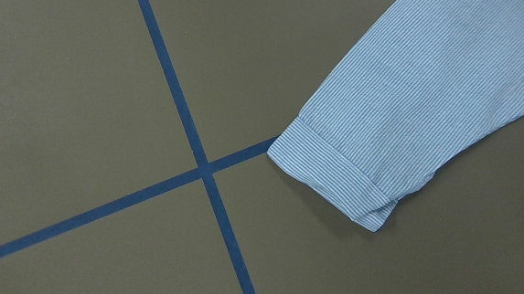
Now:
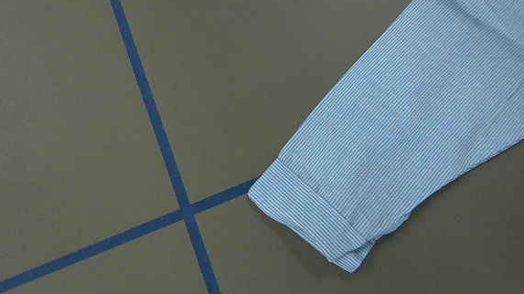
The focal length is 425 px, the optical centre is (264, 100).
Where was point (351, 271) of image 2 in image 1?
[374, 230]
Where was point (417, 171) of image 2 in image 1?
[443, 130]
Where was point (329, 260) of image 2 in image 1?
[352, 219]
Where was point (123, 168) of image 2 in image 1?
[139, 126]
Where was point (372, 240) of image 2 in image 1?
[396, 199]
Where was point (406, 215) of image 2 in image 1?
[431, 174]
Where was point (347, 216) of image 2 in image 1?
[370, 175]
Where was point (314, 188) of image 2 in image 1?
[336, 147]
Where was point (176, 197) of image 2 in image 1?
[194, 155]
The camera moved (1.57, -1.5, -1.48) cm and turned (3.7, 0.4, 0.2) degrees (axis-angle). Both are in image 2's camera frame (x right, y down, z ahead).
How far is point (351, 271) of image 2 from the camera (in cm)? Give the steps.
Match in image 1: (374, 230)
Lens distortion: small
With the camera's turn undone = (374, 230) rotated by (-3.7, -0.4, -0.2) degrees = (374, 260)
Disparity in x = 374 - 351 = 23 px
Pixels from centre = 374 - 264 = 110 px
Depth = (focal length · move right - pixels from centre · move ahead) / disparity = (425 · 1.57 - 110 · (-1.48)) / 23 = (667.25 - (-162.8)) / 23 = 830.05 / 23 = 36.1 cm
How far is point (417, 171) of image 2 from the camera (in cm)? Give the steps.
Match in image 1: (443, 130)
Lens distortion: small
With the camera's turn undone = (443, 130) rotated by (-3.7, -0.4, -0.2) degrees = (441, 157)
Disparity in x = 441 - 417 = 24 px
Pixels from centre = 441 - 264 = 177 px
Depth = (focal length · move right - pixels from centre · move ahead) / disparity = (425 · 1.57 - 177 · (-1.48)) / 24 = (667.25 - (-261.96)) / 24 = 929.21 / 24 = 38.7 cm
